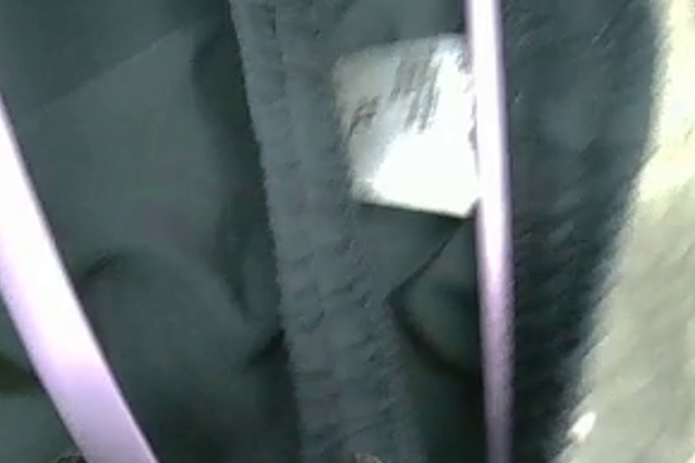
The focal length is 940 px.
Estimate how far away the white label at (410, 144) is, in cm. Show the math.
True size ≈ 3.5 cm
Edge pixels: (398, 44), (418, 208)
Size in pixels = √((418 - 398)² + (208 - 44)²) = 165 px
Depth = focal length · true size / size in pixels = 940 · 3.5 / 165 = 19.9 cm
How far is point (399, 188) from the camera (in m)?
0.202
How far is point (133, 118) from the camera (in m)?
0.183
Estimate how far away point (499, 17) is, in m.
0.194
